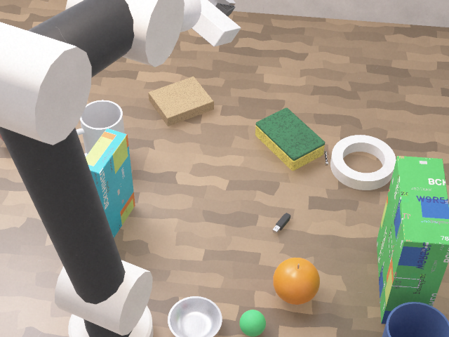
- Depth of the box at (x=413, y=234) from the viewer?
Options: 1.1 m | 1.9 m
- 1.1 m
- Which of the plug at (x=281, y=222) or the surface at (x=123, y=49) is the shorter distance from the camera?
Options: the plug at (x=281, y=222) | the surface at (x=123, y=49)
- the surface at (x=123, y=49)
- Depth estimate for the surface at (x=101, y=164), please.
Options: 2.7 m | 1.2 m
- 1.2 m
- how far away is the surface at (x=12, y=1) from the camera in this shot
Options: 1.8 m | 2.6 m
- 1.8 m
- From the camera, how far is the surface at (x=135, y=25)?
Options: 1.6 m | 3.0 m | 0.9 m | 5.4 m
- 0.9 m
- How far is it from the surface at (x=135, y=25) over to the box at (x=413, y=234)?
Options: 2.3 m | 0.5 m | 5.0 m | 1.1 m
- 0.5 m
